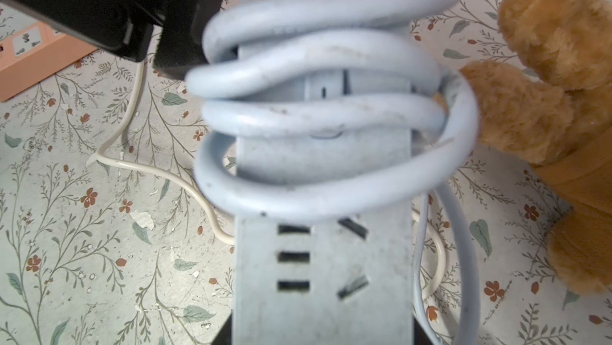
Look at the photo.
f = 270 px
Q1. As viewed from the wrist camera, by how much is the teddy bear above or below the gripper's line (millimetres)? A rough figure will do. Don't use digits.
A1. Up nineteen millimetres.

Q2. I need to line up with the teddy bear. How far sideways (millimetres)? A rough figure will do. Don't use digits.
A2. Right two hundred twenty-one millimetres.

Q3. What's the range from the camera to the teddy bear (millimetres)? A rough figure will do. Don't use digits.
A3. Two hundred seven millimetres.

